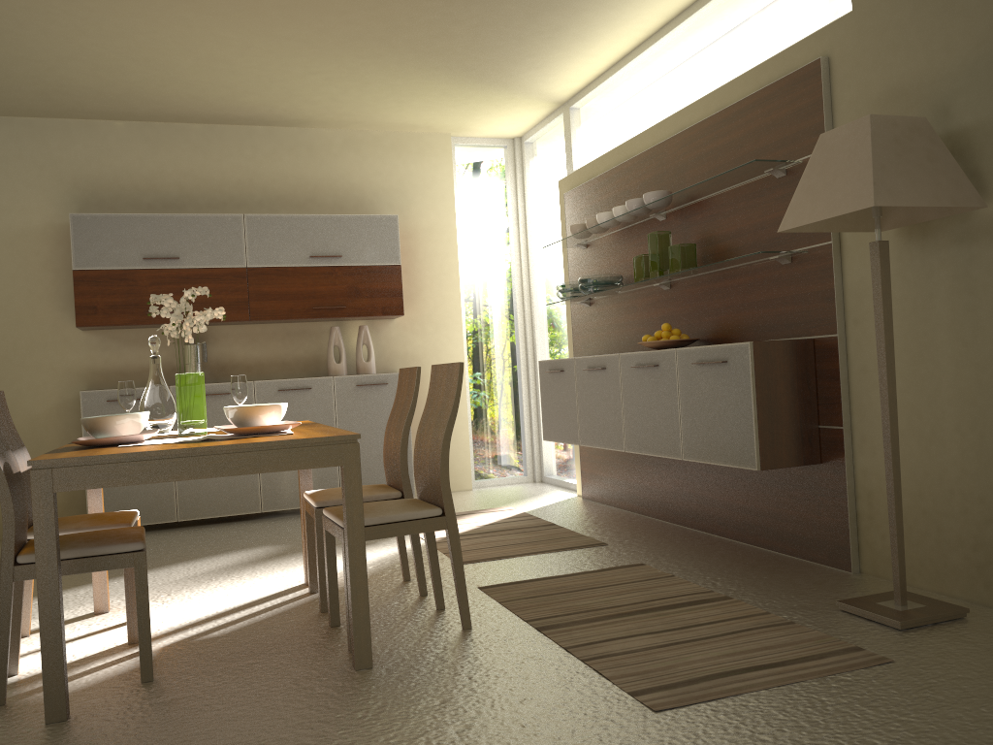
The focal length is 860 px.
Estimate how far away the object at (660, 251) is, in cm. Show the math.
Edge pixels: (659, 230), (659, 276)
Real span ≈ 25.5 cm
Span in the image = 276 - 230 = 46 px
Depth = focal length · real span / span in the image = 860 · 25.5 / 46 = 476.7 cm
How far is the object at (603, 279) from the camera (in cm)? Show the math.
Edge pixels: (577, 280), (622, 279)
Real span ≈ 28.9 cm
Span in the image = √((622 - 577)² + (280 - 279)²) = 45 px
Depth = focal length · real span / span in the image = 860 · 28.9 / 45 = 552.3 cm
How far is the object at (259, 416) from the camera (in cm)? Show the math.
Edge pixels: (224, 413), (287, 410)
Real span ≈ 23.3 cm
Span in the image = √((287 - 224)² + (413 - 410)²) = 63 px
Depth = focal length · real span / span in the image = 860 · 23.3 / 63 = 318.1 cm
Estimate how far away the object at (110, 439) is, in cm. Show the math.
Edge pixels: (73, 443), (156, 433)
Real span ≈ 30.5 cm
Span in the image = √((156 - 73)² + (443 - 433)²) = 84 px
Depth = focal length · real span / span in the image = 860 · 30.5 / 84 = 312.3 cm
